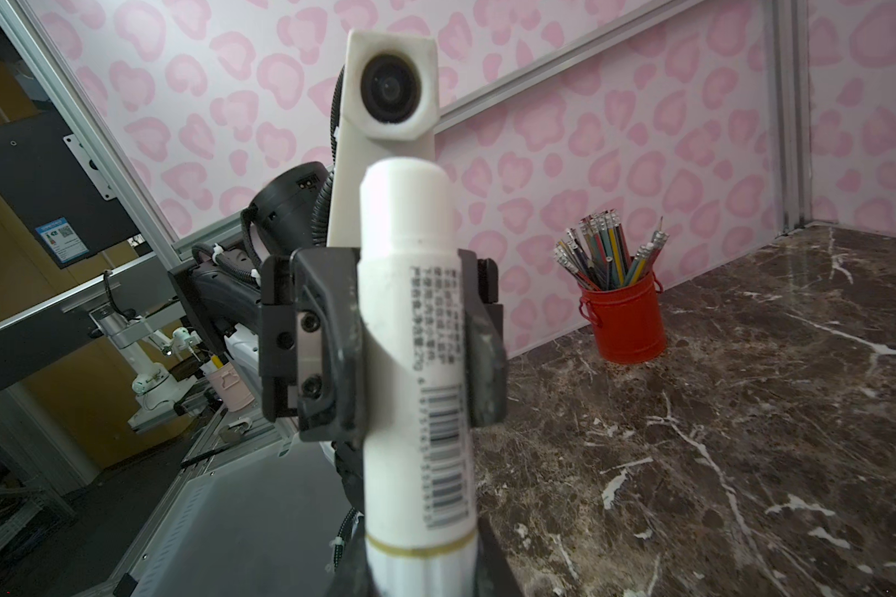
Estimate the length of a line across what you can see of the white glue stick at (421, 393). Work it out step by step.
Physical size ≈ 1.9 cm
Edges: (366, 396), (464, 392)
Size in pixels = √((464 − 366)² + (396 − 392)²) = 98 px
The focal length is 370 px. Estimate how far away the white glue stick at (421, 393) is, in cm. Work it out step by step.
Distance = focal length × physical size / size in pixels = 370 × 1.9 / 98 = 7.2 cm
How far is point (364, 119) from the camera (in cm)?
13.7
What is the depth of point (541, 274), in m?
0.704
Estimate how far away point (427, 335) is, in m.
0.072
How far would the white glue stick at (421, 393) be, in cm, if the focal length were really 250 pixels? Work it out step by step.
Distance = focal length × physical size / size in pixels = 250 × 1.9 / 98 = 4.8 cm
